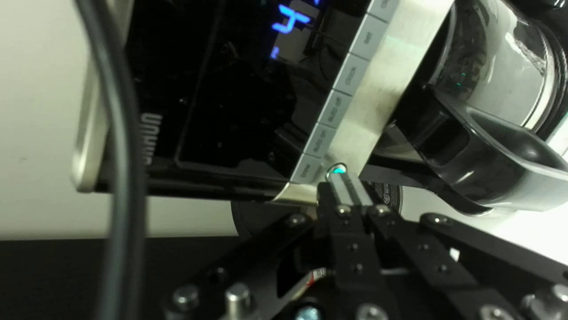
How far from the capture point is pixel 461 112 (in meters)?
0.168

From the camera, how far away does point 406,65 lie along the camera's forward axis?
0.149 metres

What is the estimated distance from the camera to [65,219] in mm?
421

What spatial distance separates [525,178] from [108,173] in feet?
0.599

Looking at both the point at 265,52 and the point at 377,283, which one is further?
the point at 265,52

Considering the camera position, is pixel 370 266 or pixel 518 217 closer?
pixel 370 266

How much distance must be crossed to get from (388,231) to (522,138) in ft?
0.538

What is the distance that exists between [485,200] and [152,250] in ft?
1.381

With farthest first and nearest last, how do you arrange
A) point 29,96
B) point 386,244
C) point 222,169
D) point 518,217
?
point 29,96, point 518,217, point 222,169, point 386,244

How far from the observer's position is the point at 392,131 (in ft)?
0.672

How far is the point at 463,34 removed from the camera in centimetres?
18.8

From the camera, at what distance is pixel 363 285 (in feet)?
0.268

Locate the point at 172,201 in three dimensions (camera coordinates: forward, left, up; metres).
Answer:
(0.466, 0.160, -0.058)

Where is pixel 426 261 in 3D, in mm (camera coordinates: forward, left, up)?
(93, -41, -29)

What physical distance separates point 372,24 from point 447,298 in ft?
0.335

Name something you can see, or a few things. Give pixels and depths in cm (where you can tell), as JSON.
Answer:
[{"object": "black panel", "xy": [239, 106], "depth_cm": 12.8}, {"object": "round button", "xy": [338, 170], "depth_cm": 16.5}, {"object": "cable", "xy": [122, 155]}]

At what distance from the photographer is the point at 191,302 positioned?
0.082 metres

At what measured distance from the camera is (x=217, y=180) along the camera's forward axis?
141 mm
